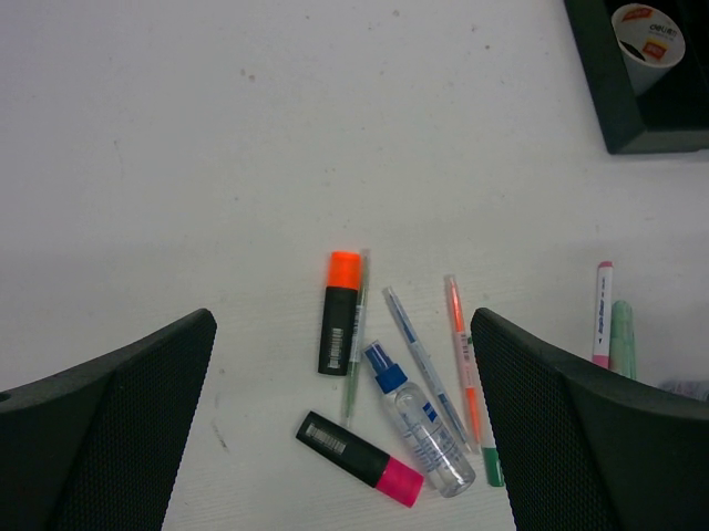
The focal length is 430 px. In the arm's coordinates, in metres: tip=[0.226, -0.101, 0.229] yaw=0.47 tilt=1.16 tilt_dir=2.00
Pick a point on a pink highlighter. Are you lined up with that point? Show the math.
Pink highlighter: pixel (356, 457)
Where the gripper would land if lowered vertically: (321, 381)
Error right in the image ≈ 0.027 m
Error up in the image ≈ -0.057 m
Image right, in the arm's axes = (cos(yaw), sin(yaw)) = (cos(0.47), sin(0.47)) = (0.892, 0.453)
Image up, in the arm's axes = (-sin(yaw), cos(yaw)) = (-0.453, 0.892)
Move = error right * image right + error up * image up = 0.027 * (0.892, 0.453) + (-0.057) * (-0.453, 0.892) = (0.050, -0.039) m
Goal = tip + move = (0.226, -0.101) + (0.050, -0.039) = (0.276, -0.140) m
Length of the move = sqrt(0.050^2 + (-0.039)^2) = 0.063 m
Lined up (within 0.02 m)? 0.063 >= 0.02, so no
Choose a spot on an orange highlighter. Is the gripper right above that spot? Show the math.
Orange highlighter: pixel (337, 315)
Where the gripper would land if lowered vertically: (321, 381)
Error right in the image ≈ 0.011 m
Error up in the image ≈ 0.052 m
Image right, in the arm's axes = (cos(yaw), sin(yaw)) = (cos(0.47), sin(0.47)) = (0.892, 0.453)
Image up, in the arm's axes = (-sin(yaw), cos(yaw)) = (-0.453, 0.892)
Move = error right * image right + error up * image up = 0.011 * (0.892, 0.453) + 0.052 * (-0.453, 0.892) = (-0.014, 0.051) m
Goal = tip + move = (0.226, -0.101) + (-0.014, 0.051) = (0.212, -0.050) m
Length of the move = sqrt((-0.014)^2 + 0.051^2) = 0.053 m
Lined up (within 0.02 m)? 0.053 >= 0.02, so no
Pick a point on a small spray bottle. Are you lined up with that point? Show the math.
Small spray bottle: pixel (422, 426)
Where the gripper would land if lowered vertically: (321, 381)
Error right in the image ≈ 0.077 m
Error up in the image ≈ -0.034 m
Image right, in the arm's axes = (cos(yaw), sin(yaw)) = (cos(0.47), sin(0.47)) = (0.892, 0.453)
Image up, in the arm's axes = (-sin(yaw), cos(yaw)) = (-0.453, 0.892)
Move = error right * image right + error up * image up = 0.077 * (0.892, 0.453) + (-0.034) * (-0.453, 0.892) = (0.084, 0.005) m
Goal = tip + move = (0.226, -0.101) + (0.084, 0.005) = (0.310, -0.096) m
Length of the move = sqrt(0.084^2 + 0.005^2) = 0.084 m
Lined up (within 0.02 m)? 0.084 >= 0.02, so no
